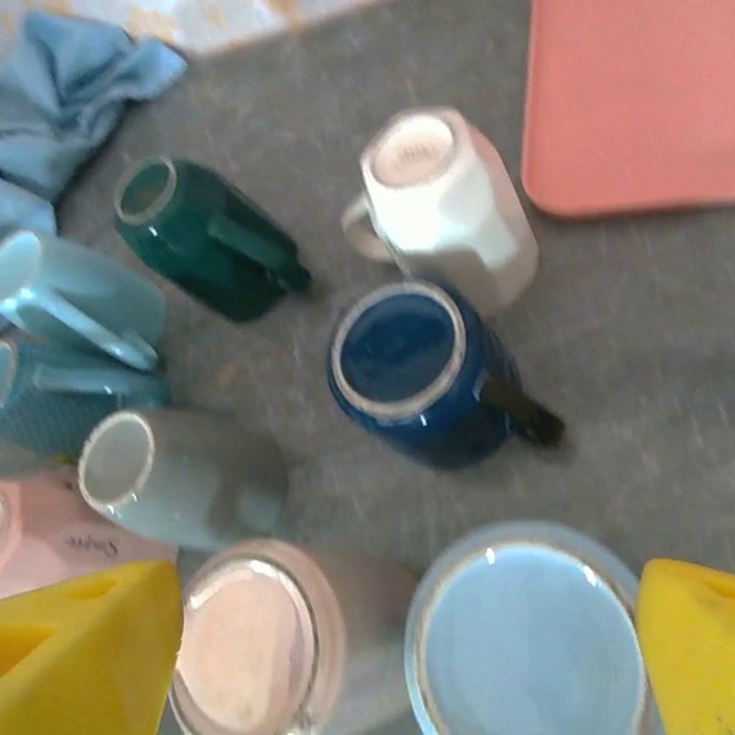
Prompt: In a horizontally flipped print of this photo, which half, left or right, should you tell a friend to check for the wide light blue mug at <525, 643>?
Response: left

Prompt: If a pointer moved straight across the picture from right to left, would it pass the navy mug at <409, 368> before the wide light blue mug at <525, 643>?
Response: no

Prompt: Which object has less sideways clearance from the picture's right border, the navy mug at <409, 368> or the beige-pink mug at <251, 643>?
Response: the navy mug

